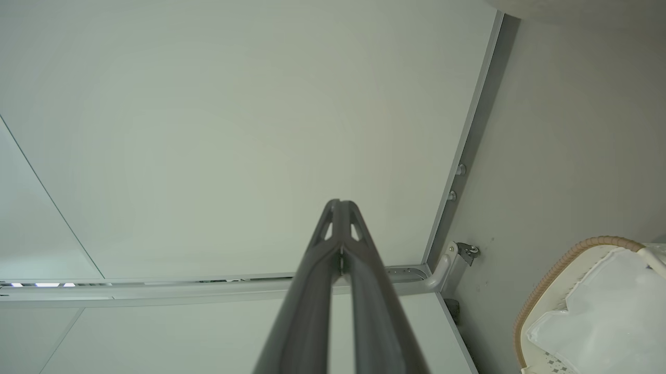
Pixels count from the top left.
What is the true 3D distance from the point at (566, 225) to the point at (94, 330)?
1.185 m
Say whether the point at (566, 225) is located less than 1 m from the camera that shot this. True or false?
true
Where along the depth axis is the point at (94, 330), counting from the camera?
0.679 m
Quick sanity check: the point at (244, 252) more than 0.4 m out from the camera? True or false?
true
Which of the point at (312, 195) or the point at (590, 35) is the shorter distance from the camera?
the point at (590, 35)
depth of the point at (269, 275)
0.913 m
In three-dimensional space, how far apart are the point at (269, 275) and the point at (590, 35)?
1.023 m
